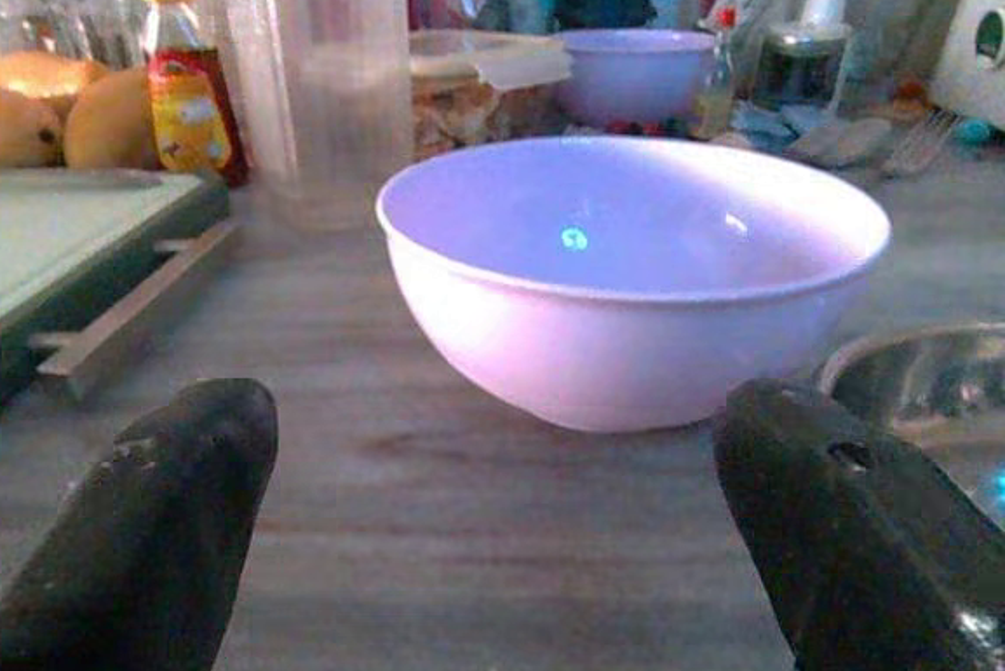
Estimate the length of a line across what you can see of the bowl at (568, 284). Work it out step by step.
True size ≈ 11.0 cm
Opposite edges: (397, 284), (863, 284)
Size in pixels = 863 - 397 = 466 px
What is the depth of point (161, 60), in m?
0.390
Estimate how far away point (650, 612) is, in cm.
15.3
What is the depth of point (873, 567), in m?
0.064
